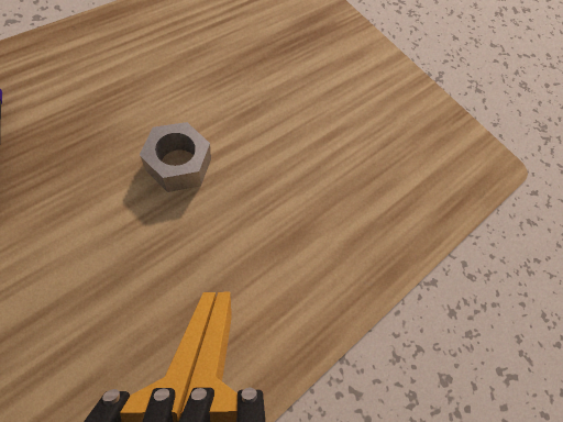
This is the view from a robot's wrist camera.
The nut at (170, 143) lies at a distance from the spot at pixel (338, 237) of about 10.9 cm.
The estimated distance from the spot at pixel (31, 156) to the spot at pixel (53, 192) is 2.7 cm.
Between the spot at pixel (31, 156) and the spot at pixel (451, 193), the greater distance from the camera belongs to the spot at pixel (451, 193).
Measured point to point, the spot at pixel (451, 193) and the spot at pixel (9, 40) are 29.5 cm apart.
